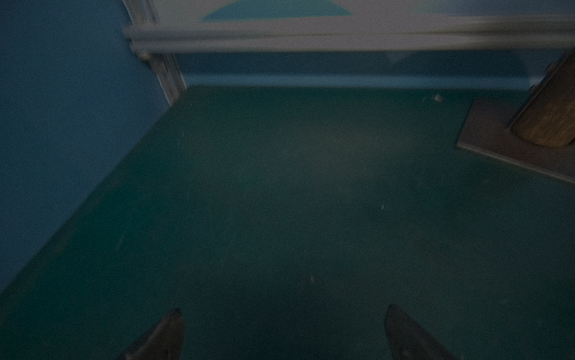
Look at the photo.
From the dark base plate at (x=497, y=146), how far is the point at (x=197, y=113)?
~406 mm
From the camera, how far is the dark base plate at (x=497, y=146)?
~237 mm
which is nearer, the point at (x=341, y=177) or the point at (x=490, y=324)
the point at (x=490, y=324)
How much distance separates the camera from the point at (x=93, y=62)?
~279 mm
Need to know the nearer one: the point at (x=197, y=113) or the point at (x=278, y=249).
the point at (x=278, y=249)
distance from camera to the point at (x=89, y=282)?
~167 mm
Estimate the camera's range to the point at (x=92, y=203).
~220 mm
